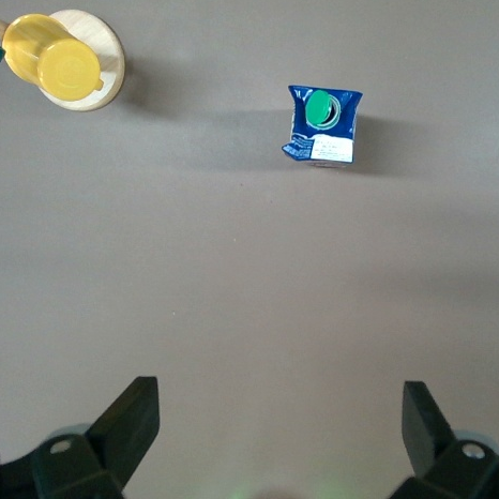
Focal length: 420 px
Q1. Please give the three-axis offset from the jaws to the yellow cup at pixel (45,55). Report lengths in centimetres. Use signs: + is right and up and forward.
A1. [-25.8, 23.4, 27.7]

